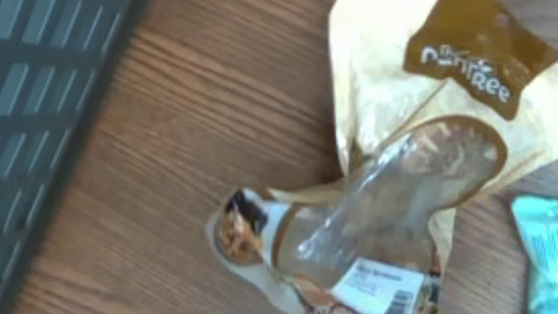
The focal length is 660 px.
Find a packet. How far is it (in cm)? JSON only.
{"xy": [467, 102], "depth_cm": 32.6}
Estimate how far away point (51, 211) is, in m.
0.43
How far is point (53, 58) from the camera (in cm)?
34.3
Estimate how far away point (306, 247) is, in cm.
32.8
